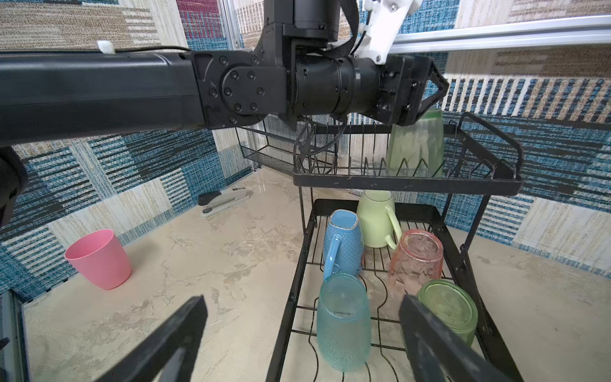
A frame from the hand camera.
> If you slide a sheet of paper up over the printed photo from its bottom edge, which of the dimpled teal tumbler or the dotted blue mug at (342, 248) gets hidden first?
The dimpled teal tumbler.
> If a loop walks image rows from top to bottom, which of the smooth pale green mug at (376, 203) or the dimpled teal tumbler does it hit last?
The dimpled teal tumbler.
